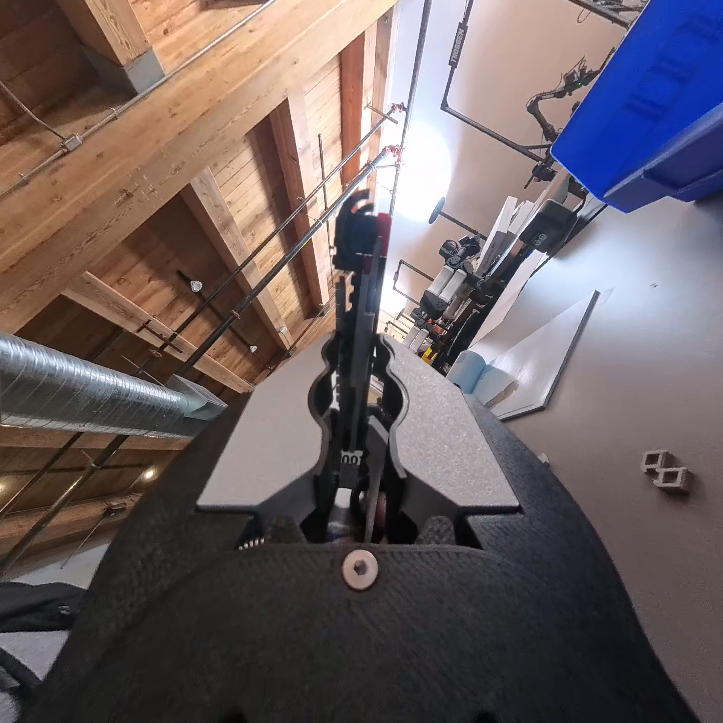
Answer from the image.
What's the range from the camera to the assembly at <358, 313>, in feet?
Measured from the camera, the assembly at <358, 313> is 0.4 feet away.
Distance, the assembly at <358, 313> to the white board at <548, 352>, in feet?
The segment joining the assembly at <358, 313> and the white board at <548, 352> has a length of 0.7 feet.
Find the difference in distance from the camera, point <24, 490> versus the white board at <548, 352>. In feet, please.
From the viewpoint, point <24, 490> is farther than the white board at <548, 352> by approximately 7.2 feet.
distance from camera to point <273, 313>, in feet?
Measured from the camera, point <273, 313> is 15.6 feet away.
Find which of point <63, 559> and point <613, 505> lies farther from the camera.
Of point <63, 559> and point <613, 505>, the one with the larger depth is point <63, 559>.
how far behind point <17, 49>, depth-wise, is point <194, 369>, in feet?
Along the optical axis, point <194, 369> is offset behind point <17, 49> by 9.1 feet.
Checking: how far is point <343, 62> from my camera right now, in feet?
The depth at point <343, 62> is 11.1 feet.
